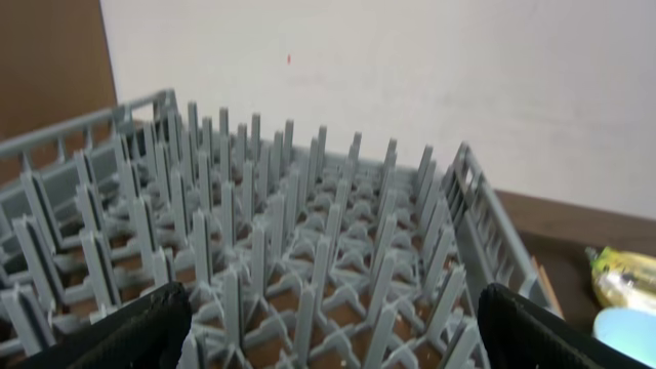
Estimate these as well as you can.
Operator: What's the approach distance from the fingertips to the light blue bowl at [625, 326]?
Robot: Looks like 14 cm.
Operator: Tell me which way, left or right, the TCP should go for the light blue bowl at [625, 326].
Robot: Easy: right.
